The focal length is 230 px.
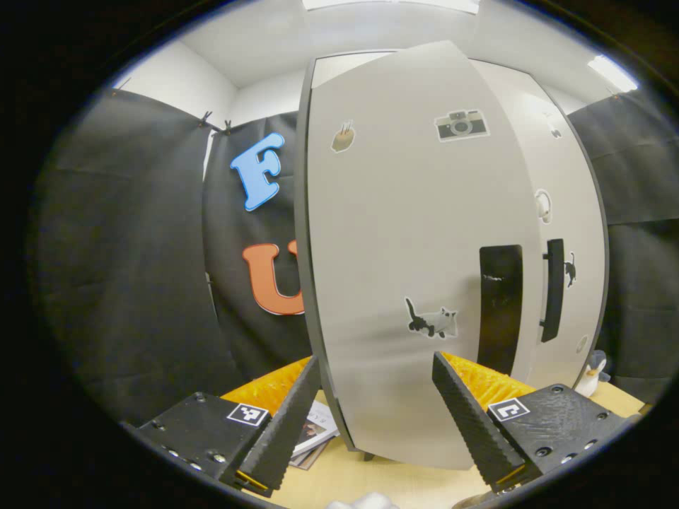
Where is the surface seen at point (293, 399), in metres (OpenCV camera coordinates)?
(-0.026, 0.079, 0.087)

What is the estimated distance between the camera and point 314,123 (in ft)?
0.92

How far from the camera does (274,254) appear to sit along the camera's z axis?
842mm

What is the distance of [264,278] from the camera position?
842mm

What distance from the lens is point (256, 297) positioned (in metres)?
0.84

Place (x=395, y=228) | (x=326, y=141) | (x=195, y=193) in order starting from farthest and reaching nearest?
1. (x=195, y=193)
2. (x=326, y=141)
3. (x=395, y=228)

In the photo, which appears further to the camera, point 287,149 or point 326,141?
point 287,149

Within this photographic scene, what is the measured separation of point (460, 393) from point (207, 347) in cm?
88.1

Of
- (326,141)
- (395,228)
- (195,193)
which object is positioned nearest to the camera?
(395,228)

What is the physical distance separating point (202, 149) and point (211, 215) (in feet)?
1.12

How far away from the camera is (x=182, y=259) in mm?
669

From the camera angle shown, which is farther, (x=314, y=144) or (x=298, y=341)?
(x=298, y=341)

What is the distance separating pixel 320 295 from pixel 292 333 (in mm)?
648

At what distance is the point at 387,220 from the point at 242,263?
0.75 metres

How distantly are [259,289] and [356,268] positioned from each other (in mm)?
689

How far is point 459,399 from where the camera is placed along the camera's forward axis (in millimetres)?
77

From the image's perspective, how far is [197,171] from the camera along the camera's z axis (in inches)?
28.98

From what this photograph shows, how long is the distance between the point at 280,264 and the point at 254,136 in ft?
2.10

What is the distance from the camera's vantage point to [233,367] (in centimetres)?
75.2

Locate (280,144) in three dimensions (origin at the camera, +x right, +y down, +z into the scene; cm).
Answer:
(-25.8, -50.2, 80.3)

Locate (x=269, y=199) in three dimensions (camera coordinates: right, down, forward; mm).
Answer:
(-276, -241, 829)

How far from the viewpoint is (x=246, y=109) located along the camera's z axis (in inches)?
43.58

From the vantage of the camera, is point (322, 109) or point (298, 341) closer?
point (322, 109)
